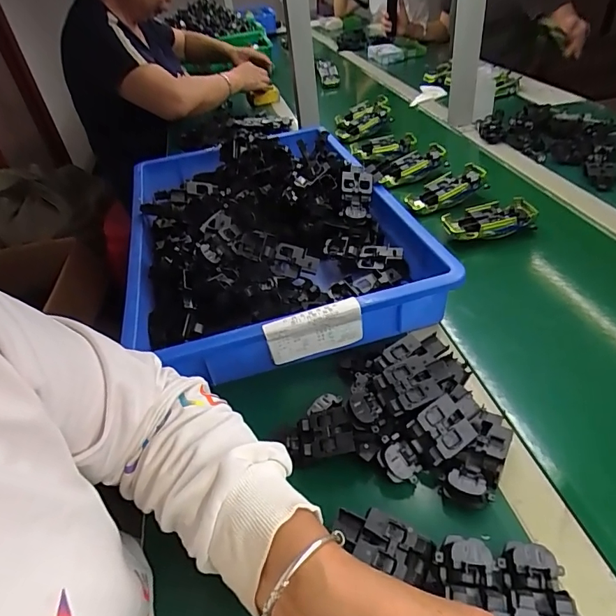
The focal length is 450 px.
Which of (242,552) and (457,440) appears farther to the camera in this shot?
(457,440)

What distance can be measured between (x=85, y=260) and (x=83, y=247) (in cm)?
6.5

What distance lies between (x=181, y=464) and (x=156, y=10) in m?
1.40

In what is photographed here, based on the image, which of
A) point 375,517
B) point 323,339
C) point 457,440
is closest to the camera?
point 375,517

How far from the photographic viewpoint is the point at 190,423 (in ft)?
1.05

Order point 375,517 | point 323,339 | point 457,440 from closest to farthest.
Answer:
1. point 375,517
2. point 457,440
3. point 323,339

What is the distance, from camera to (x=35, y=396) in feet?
0.78

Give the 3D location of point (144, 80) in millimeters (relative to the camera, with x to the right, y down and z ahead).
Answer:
(-403, -559, 1106)

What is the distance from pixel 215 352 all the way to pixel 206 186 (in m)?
0.34

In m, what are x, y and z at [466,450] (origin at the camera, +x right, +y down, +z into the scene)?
(0.135, 0.121, 0.383)

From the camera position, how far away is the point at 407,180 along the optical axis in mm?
828

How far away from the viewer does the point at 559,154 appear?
871 millimetres

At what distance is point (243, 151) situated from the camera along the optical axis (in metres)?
0.76

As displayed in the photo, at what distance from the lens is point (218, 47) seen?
1557mm

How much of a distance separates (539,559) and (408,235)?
0.38 meters

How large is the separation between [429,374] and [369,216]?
30.0cm

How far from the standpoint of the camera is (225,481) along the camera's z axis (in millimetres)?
281

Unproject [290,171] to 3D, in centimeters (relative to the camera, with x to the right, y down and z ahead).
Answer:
(-2.5, -19.2, 63.2)

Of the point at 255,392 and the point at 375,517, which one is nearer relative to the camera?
the point at 375,517

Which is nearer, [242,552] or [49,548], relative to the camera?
[49,548]

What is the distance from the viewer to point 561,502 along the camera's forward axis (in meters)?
0.36

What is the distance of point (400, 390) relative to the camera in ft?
1.32

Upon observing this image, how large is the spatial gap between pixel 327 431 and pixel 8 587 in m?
0.26
